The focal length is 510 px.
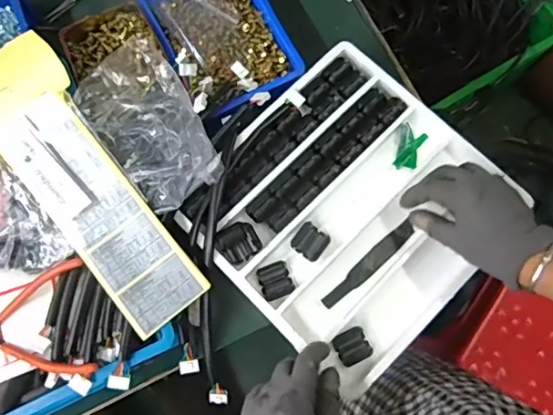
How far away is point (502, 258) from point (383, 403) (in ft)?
0.774

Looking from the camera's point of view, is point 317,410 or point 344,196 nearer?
point 317,410

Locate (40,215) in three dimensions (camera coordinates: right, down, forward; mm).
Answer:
(-248, 8, 535)

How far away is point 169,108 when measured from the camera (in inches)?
22.46

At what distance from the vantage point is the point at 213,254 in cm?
56.1

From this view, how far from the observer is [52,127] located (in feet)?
1.750

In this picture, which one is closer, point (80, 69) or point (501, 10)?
point (80, 69)

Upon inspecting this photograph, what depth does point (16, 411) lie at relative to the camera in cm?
53.3

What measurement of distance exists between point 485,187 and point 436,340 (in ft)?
2.006

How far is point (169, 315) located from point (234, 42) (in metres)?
0.340

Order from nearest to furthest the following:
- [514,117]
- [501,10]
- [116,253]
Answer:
[116,253]
[501,10]
[514,117]

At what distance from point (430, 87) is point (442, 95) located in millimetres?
34

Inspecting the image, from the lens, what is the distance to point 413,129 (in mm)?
606

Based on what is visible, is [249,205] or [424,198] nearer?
[424,198]

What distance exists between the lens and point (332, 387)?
1.629 feet

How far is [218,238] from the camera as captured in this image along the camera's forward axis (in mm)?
562

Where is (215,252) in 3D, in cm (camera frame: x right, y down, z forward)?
(-6.7, 4.9, 56.2)

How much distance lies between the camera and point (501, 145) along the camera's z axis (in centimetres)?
147.2

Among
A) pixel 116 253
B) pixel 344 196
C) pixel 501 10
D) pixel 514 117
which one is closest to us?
pixel 116 253

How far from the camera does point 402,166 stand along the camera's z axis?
1.938 ft

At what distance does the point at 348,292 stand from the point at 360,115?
0.205m

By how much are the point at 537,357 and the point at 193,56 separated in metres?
0.756

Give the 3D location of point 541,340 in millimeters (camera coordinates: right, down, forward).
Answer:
(456, 228, 887)
